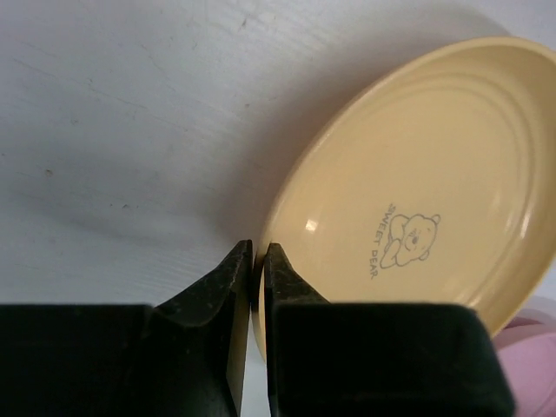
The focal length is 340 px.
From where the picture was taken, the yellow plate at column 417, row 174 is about 6.9 inches away.
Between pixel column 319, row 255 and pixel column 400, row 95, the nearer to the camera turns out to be pixel column 400, row 95.
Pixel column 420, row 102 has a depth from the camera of 6.2 inches.
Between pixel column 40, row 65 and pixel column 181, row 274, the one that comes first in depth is pixel column 40, row 65.
